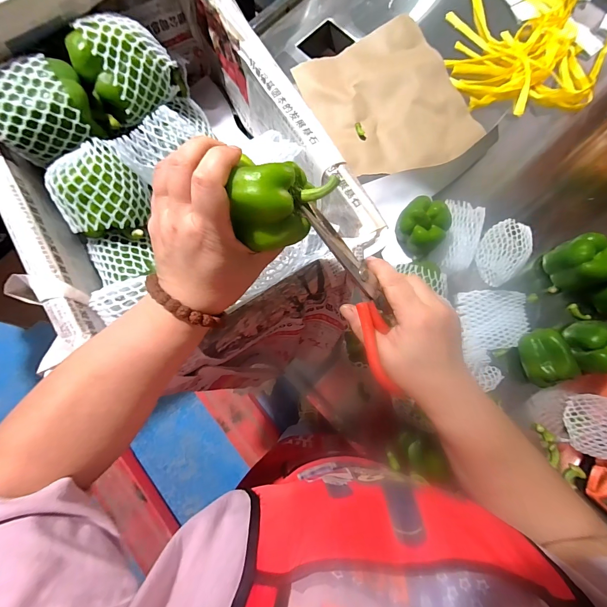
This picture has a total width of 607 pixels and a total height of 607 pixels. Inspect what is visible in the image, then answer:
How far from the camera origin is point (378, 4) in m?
0.69

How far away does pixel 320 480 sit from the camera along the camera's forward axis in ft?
1.00

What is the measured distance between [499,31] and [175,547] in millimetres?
1037

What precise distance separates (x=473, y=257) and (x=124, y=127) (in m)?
0.58

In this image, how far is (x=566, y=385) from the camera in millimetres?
633

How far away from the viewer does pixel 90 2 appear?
38.0 centimetres

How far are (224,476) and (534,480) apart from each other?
1.27 metres

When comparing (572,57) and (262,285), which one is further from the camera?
(572,57)

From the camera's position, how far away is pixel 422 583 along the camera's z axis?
0.22 metres

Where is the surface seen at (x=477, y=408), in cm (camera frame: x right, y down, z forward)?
(15.7, 9.4, 28.0)

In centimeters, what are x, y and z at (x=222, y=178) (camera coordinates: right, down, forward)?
(-5.3, -8.2, 20.9)

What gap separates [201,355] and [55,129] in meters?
0.32

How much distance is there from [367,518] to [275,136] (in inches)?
17.15

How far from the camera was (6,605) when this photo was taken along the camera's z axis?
0.18 metres

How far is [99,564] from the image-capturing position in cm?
21.9

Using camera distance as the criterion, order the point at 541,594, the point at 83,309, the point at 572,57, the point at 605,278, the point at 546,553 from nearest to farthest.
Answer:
the point at 541,594
the point at 546,553
the point at 83,309
the point at 605,278
the point at 572,57

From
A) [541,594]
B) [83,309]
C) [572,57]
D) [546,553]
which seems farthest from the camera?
[572,57]

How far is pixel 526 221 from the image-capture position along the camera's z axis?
1191 mm

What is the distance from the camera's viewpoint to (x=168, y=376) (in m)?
0.28

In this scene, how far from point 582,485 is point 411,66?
2.803 feet

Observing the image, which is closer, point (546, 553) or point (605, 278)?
point (546, 553)

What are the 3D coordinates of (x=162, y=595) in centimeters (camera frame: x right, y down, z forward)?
(-9.0, 18.8, 21.3)

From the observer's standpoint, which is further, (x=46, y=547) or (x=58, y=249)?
(x=58, y=249)
